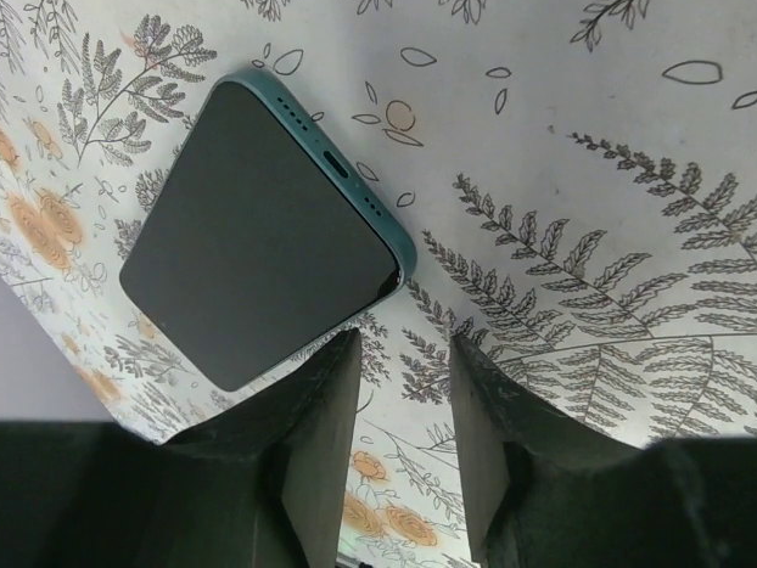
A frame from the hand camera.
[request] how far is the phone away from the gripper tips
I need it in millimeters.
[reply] About 49 mm
